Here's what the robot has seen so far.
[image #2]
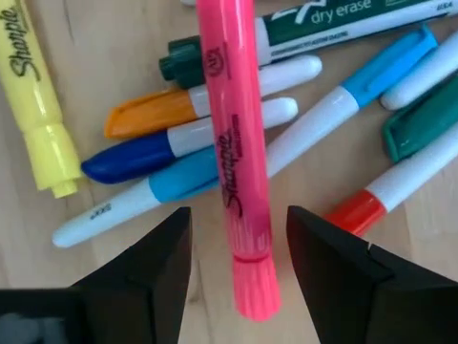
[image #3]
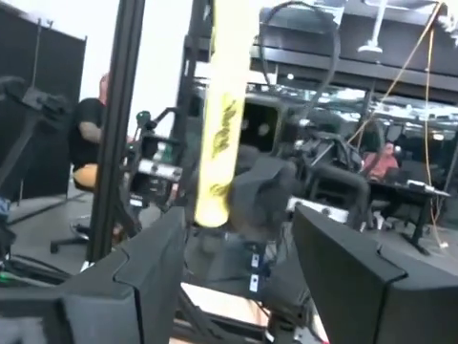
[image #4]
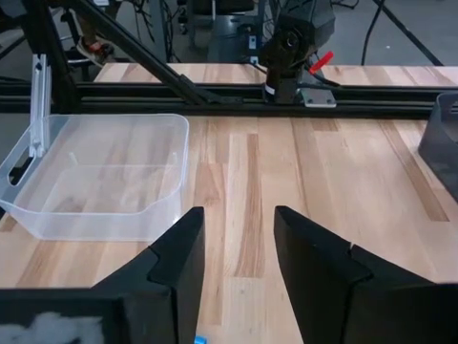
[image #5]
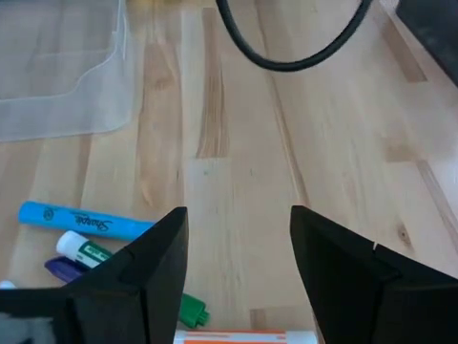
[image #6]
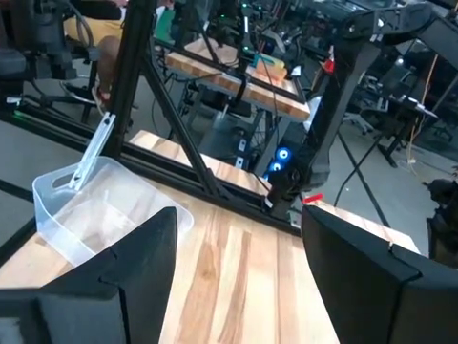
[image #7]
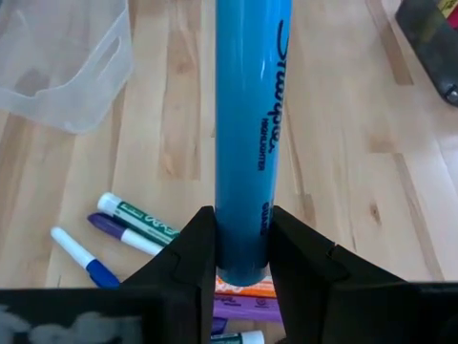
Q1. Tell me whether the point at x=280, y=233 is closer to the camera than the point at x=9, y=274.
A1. yes

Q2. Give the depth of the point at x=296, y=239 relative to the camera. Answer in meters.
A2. 0.080

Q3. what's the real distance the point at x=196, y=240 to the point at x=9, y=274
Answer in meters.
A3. 0.265

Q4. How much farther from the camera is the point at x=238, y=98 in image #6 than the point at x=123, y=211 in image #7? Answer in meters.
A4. 1.273

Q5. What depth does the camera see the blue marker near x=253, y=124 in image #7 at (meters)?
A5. 0.076

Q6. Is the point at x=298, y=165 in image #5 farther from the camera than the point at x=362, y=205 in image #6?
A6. no

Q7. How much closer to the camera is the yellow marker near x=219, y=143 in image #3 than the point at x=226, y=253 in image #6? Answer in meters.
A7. 0.385

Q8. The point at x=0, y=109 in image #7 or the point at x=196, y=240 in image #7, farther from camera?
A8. point at x=0, y=109 in image #7

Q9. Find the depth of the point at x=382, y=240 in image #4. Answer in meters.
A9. 0.351

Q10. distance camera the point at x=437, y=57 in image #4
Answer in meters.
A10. 2.557

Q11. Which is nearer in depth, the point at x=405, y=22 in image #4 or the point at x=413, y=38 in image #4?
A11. point at x=413, y=38 in image #4

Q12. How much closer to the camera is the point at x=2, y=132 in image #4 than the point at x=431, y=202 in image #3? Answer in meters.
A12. 2.390

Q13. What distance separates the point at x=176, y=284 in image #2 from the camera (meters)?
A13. 0.077

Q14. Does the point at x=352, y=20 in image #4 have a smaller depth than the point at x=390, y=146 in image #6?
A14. yes

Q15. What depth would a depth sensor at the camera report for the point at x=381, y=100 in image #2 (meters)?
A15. 0.120

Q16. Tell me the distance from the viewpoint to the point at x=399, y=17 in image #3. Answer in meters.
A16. 4.026

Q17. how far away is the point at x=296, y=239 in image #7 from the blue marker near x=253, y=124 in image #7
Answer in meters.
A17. 0.031

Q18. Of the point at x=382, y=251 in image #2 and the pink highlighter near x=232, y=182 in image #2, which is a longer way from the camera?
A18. pink highlighter near x=232, y=182 in image #2

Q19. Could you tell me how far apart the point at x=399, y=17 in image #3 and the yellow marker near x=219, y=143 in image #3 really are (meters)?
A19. 4.871

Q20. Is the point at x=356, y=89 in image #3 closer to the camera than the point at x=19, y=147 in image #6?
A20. no

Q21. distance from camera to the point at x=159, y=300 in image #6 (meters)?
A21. 0.082

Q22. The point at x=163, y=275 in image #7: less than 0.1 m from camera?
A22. yes

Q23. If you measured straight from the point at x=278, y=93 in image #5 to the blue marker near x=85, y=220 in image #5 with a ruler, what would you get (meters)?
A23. 0.220

